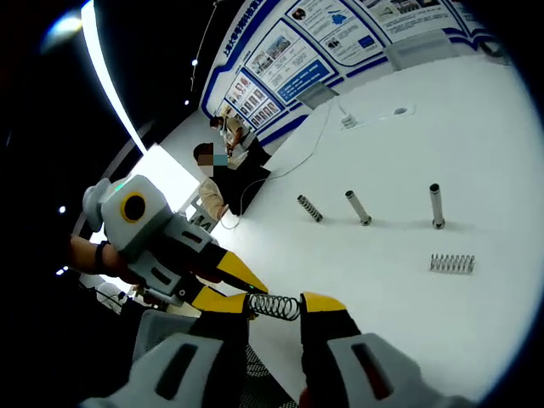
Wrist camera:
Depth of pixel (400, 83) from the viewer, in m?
0.428 m
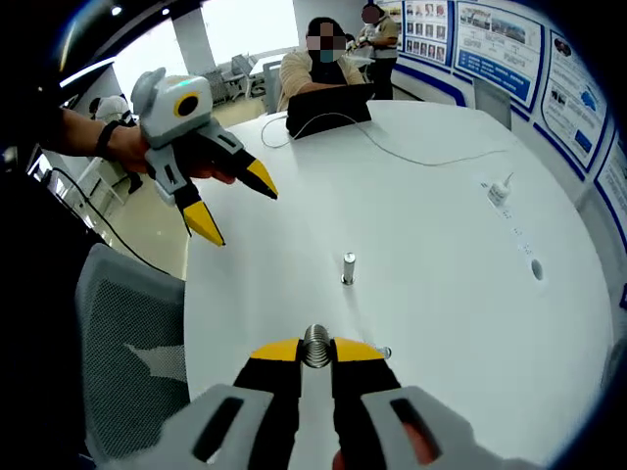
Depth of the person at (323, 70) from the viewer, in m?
0.765 m
